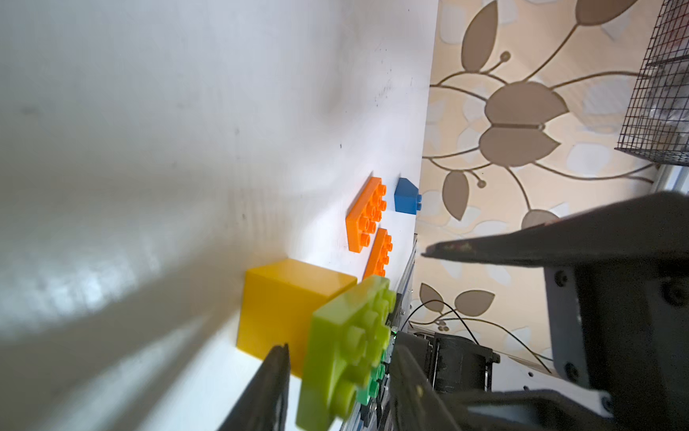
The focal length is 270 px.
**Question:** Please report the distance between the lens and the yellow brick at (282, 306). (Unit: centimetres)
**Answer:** roughly 10.2 cm

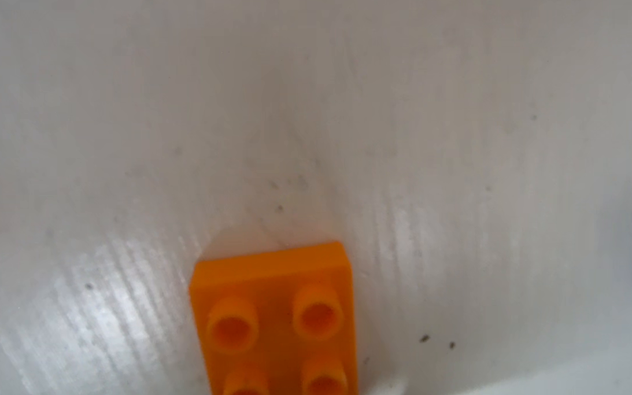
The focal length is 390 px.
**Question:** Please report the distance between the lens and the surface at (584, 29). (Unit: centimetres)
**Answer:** roughly 8.2 cm

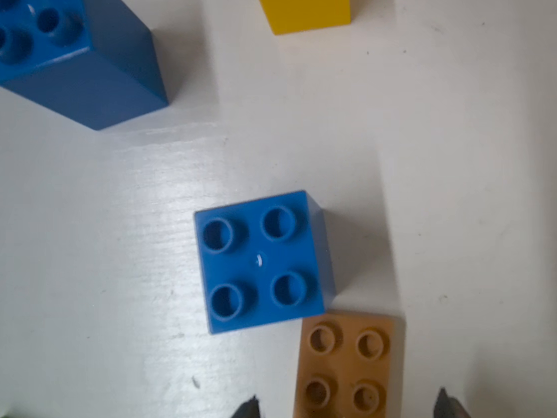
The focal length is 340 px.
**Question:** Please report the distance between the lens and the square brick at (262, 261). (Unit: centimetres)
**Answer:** roughly 9.5 cm

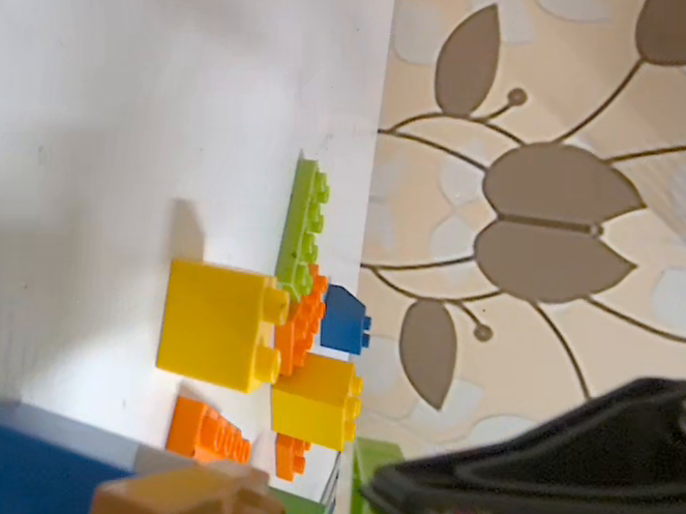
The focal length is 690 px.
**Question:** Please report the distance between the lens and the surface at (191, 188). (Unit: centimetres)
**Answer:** roughly 21.2 cm

